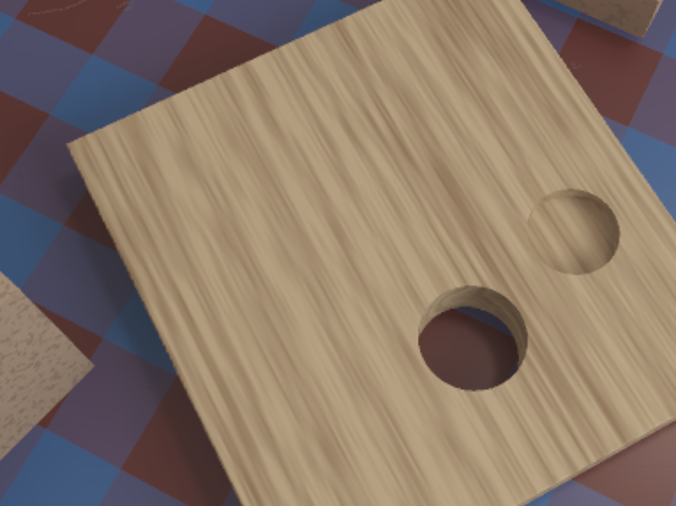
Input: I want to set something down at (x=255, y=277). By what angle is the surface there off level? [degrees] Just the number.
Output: 0
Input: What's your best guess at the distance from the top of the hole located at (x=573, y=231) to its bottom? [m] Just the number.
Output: 0.006
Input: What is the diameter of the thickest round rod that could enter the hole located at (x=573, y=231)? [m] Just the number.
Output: 0.028
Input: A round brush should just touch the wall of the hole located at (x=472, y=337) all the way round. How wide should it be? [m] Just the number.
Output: 0.032
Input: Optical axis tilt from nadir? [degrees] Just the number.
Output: 22
